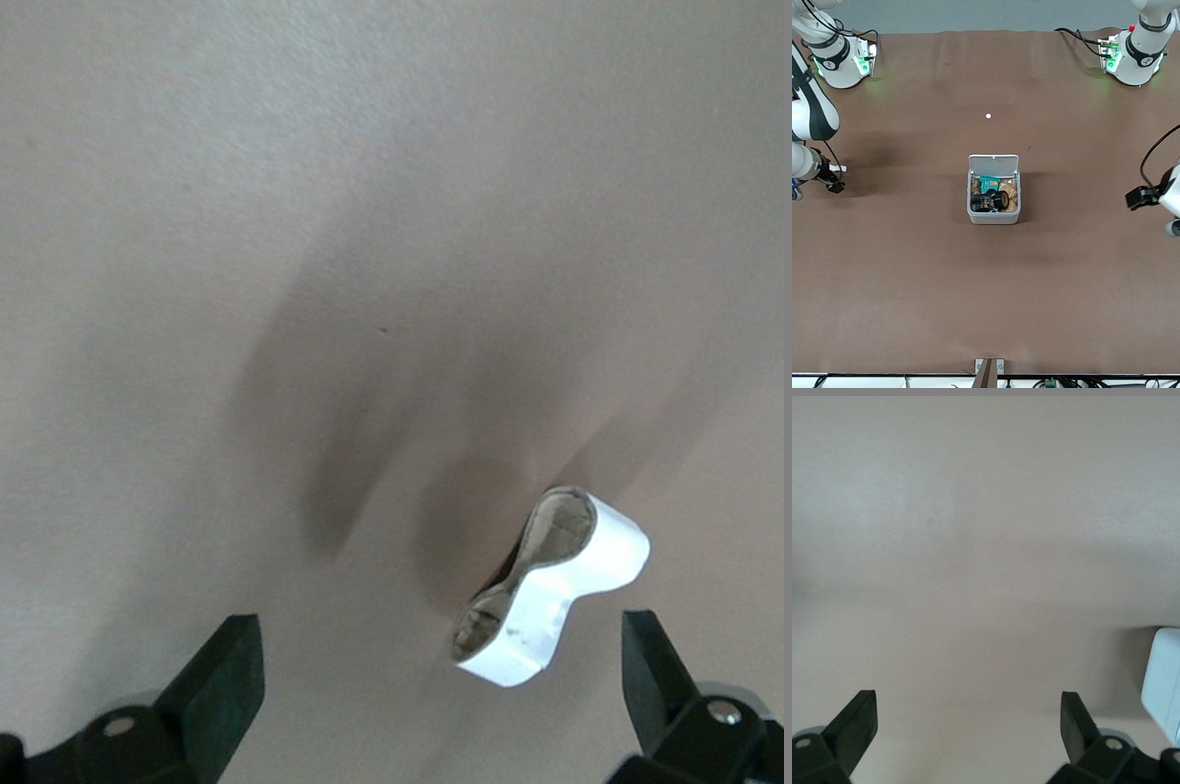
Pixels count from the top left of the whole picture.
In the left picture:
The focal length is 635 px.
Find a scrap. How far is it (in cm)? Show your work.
Position in the image: (554, 590)
Edge pixels: (492, 682), (609, 506)
Size in pixels = sqrt((609 - 492)^2 + (682 - 506)^2) = 211 px
True size ≈ 5.7 cm
Distance = focal length * true size / size in pixels = 635 * 5.7 / 211 = 17.2 cm
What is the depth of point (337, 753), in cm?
18.7
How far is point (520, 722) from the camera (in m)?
0.200
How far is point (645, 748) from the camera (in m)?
0.129
